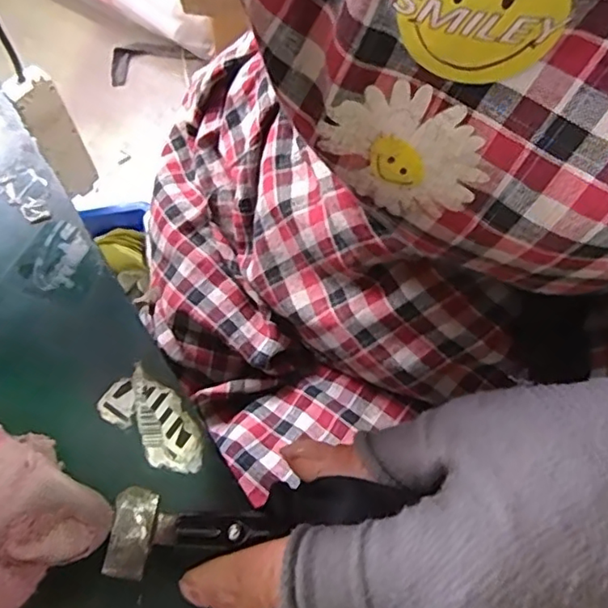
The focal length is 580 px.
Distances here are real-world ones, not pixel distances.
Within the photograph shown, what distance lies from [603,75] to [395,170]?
60mm

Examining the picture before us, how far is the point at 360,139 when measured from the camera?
0.18 meters

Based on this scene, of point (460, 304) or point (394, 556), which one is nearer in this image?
point (394, 556)

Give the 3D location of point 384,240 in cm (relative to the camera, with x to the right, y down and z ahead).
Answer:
(3.8, -3.0, 27.3)

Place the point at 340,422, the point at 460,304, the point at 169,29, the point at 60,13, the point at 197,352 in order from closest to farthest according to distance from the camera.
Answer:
1. the point at 460,304
2. the point at 340,422
3. the point at 197,352
4. the point at 169,29
5. the point at 60,13

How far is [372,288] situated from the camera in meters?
0.30

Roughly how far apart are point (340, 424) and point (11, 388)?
17.6 cm

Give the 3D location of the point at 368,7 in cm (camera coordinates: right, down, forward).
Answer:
(1.6, -7.3, 14.3)

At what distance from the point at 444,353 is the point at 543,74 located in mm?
167

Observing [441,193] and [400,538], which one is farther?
[441,193]

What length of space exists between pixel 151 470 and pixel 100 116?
1.18 m

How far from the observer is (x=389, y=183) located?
0.609 ft

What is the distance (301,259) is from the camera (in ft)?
1.06

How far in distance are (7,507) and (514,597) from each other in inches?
5.01

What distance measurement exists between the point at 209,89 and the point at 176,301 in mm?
140

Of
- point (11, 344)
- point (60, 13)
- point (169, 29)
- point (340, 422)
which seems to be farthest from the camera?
point (60, 13)

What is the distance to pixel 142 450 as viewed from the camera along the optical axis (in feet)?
0.65

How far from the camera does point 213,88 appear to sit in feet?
1.24

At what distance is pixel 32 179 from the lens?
0.25 meters

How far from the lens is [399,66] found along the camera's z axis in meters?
0.16

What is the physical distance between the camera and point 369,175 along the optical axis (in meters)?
0.19

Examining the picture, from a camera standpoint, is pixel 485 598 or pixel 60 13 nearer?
pixel 485 598

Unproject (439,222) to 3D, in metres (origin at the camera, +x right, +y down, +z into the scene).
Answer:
(0.044, -0.026, 0.189)
